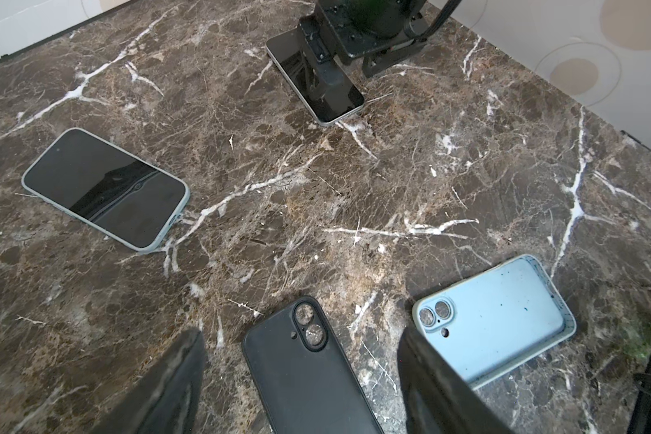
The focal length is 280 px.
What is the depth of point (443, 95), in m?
0.375
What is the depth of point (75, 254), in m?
0.256
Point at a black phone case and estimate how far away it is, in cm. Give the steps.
Pixel: (302, 381)
Opposite edges: (263, 404), (348, 362)
Apparent size = √((348 - 263)² + (404 - 362)²) = 95 px
True size ≈ 7.6 cm
Distance = focal length × true size / apparent size = 280 × 7.6 / 95 = 22.4 cm
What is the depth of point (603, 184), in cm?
34.0
